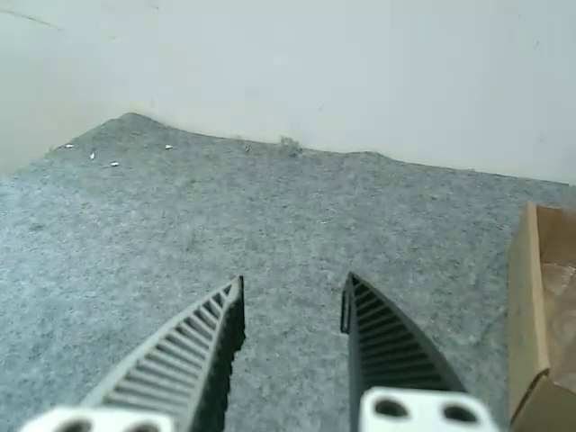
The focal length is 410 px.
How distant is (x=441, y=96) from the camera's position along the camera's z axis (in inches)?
16.39

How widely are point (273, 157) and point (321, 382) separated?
0.963 ft

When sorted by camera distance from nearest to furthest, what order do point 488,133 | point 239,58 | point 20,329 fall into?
point 20,329 < point 488,133 < point 239,58

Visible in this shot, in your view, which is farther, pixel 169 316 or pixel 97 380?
pixel 169 316

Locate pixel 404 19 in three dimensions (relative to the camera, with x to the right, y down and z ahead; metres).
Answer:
(0.113, -0.190, 0.390)

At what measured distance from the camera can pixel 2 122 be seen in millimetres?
683

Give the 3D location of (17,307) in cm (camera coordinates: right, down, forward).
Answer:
(-19.8, 6.5, 29.8)

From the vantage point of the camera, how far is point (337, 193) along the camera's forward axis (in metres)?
0.409

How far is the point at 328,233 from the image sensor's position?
0.355m

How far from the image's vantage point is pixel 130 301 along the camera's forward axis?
0.981 feet

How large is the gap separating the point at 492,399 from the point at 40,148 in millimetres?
729

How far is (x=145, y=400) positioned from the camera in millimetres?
77

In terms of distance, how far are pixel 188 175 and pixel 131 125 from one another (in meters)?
0.158

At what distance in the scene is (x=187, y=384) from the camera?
0.082 m

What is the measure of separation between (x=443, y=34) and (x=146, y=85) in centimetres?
36.7

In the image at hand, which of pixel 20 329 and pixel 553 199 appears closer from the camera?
pixel 20 329

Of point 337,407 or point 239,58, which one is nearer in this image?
point 337,407

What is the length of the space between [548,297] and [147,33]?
1.638 feet

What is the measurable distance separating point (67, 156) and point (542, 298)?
50.4 centimetres

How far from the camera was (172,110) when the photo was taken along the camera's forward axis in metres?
0.544

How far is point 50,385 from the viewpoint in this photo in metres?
0.245

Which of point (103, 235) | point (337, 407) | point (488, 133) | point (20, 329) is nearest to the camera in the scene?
point (337, 407)

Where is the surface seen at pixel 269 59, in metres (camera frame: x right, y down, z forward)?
(-0.019, -0.179, 0.459)
